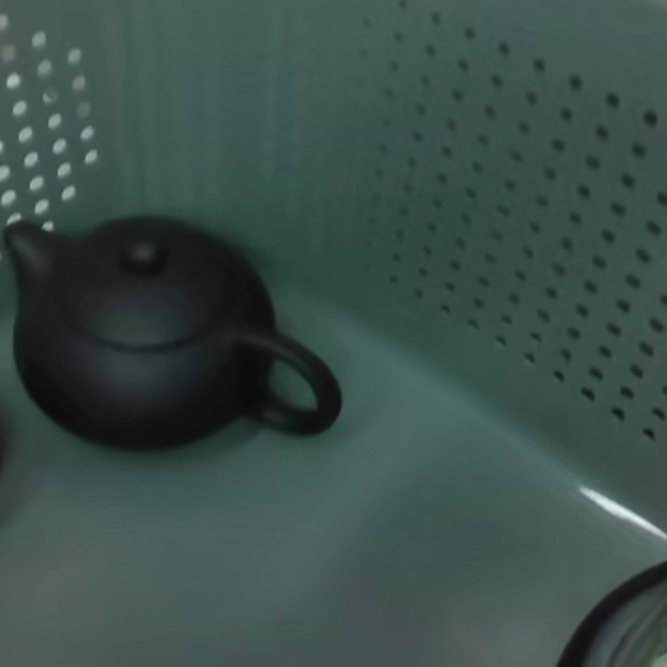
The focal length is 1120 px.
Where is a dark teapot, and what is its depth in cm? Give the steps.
Position in the image: (148, 341)
Edges: (169, 221), (177, 444)
Span in pixels = sqrt((177 - 169)**2 + (444 - 221)**2) = 223 px
Real span ~ 7.2 cm
Depth = focal length * real span / span in pixels = 1120 * 7.2 / 223 = 36.2 cm
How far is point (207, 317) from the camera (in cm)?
34.4
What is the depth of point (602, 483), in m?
0.358
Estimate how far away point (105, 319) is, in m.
0.341
